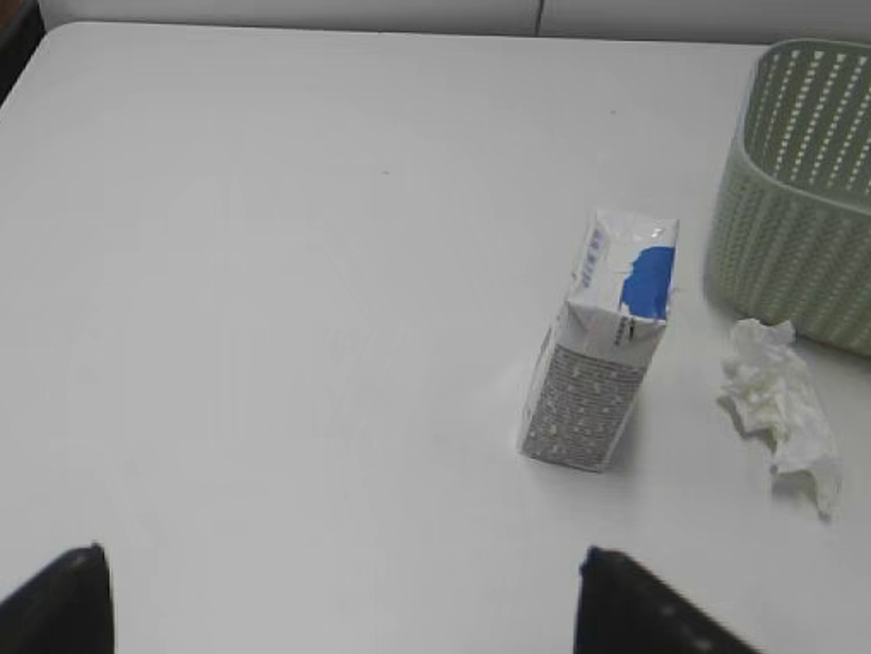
How broad is the milk? Reply in plain English. Width-wise, the milk comes in at 3.9 cm.
How long is the milk, measured along its longest visible side? Reply in plain English. Physically, the milk is about 11.9 cm in length.
How far are the basket at (801, 192) and the tissue at (781, 406) from each other? Reply in plain English. The 3D distance between the basket and the tissue comes to 9.9 cm.
How far off is the tissue from whoever took this picture? Reply in plain English. From where the picture was taken, the tissue is about 40.1 cm away.
